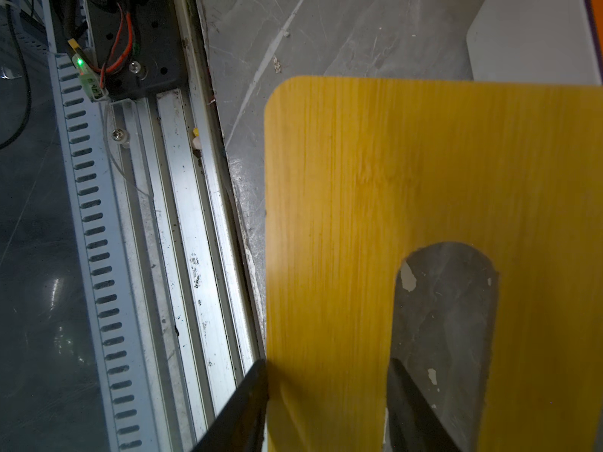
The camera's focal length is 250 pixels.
Operator: How far off is the spot at column 559, row 277 from whoever took this picture?
Robot: 7.5 centimetres
Operator: Looking at this photo, is the spot at column 574, row 106 or the spot at column 98, row 310 farther from where the picture was taken?
Robot: the spot at column 98, row 310
Operator: Distance from the spot at column 98, row 310 to the spot at column 574, row 106?
Robot: 30.7 centimetres
Operator: I want to know how far the spot at column 146, row 406 is from the spot at column 362, row 106.
Robot: 25.7 centimetres
